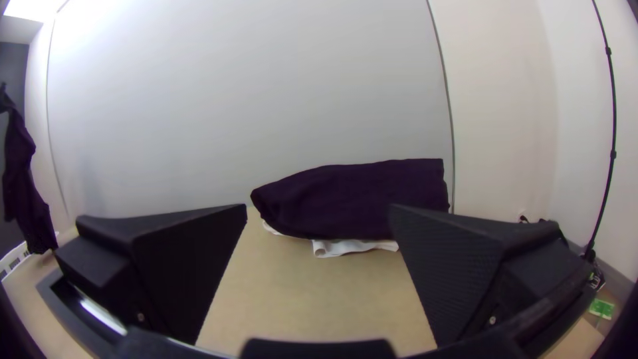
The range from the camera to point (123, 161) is sixty-two centimetres.
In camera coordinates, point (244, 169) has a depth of sixty-six centimetres.
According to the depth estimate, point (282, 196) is thirty-six centimetres from the camera.
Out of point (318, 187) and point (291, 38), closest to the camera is point (318, 187).
